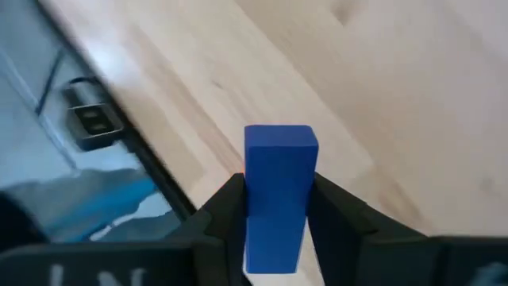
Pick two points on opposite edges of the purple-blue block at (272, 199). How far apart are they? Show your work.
Real size: about 2.2 cm
Opposite edges: (248, 199), (308, 199)
Apparent size = 308 - 248 = 60 px
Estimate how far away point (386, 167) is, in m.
0.189
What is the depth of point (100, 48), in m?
0.314
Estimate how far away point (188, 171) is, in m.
0.283
